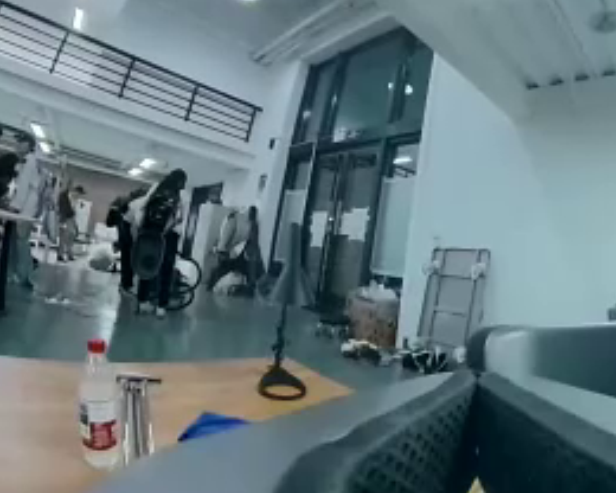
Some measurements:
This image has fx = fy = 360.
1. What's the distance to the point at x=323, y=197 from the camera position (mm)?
5793 millimetres
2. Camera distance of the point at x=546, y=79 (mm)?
2356 millimetres
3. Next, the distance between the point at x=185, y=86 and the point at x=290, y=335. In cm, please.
493.2 centimetres
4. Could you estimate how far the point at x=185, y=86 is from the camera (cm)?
650.0 centimetres
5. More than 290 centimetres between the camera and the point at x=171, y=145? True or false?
true
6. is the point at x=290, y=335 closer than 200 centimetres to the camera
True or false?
false
